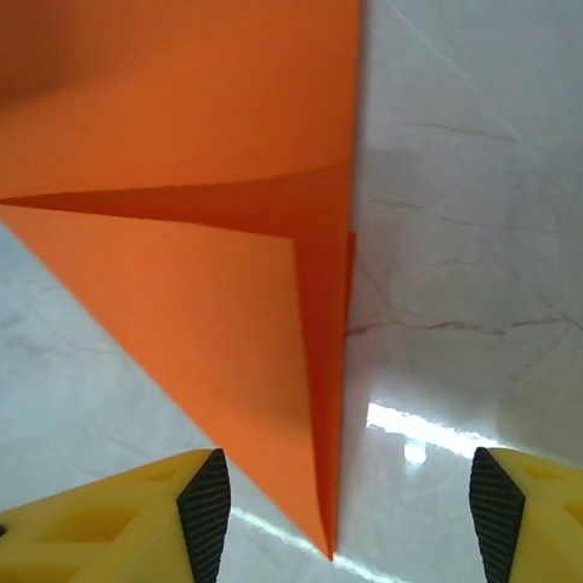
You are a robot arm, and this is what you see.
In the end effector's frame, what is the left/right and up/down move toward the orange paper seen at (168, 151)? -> 4.7 cm left, 5.1 cm up
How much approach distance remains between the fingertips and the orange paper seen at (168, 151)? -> 6.0 cm
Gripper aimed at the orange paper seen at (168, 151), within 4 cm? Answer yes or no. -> no
